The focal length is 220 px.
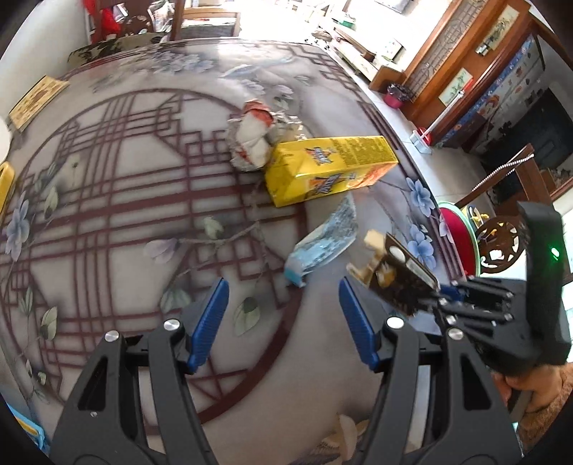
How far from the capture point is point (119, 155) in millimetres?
193

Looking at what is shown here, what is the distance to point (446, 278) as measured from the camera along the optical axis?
0.786 feet

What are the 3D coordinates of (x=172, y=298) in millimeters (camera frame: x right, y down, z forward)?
(-92, 61, 157)

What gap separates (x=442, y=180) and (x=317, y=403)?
2254 millimetres

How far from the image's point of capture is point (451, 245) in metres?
0.268

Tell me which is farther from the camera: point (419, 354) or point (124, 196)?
point (124, 196)

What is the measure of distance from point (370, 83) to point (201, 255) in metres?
2.714

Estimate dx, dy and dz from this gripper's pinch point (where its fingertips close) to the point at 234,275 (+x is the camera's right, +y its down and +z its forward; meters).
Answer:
(-0.042, 0.008, 0.048)

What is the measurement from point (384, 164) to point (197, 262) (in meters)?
0.203

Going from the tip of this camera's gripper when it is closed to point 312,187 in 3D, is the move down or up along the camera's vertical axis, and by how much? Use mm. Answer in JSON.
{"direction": "up", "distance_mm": 68}

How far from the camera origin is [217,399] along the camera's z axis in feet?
0.427

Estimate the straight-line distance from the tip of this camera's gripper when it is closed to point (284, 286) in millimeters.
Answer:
59

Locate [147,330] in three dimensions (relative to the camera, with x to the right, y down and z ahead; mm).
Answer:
(-112, 87, 139)

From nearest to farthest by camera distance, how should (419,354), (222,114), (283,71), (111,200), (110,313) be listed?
(419,354), (110,313), (111,200), (222,114), (283,71)

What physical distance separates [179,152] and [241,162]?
77 millimetres

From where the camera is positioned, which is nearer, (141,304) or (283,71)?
(141,304)

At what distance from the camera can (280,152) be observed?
0.561 ft

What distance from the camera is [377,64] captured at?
1.870 metres

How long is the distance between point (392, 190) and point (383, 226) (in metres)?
0.064

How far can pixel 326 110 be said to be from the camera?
312mm

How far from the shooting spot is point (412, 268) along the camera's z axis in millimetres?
168

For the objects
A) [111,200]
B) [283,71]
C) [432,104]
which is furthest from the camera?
[432,104]

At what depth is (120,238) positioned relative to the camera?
0.531 ft

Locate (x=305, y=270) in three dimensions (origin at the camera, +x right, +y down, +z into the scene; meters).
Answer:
(0.016, 0.037, 0.175)

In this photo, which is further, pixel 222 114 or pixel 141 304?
pixel 222 114

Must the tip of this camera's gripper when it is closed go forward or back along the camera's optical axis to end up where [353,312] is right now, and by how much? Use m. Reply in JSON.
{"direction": "back", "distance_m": 0.040}

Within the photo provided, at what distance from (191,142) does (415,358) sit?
26.6cm
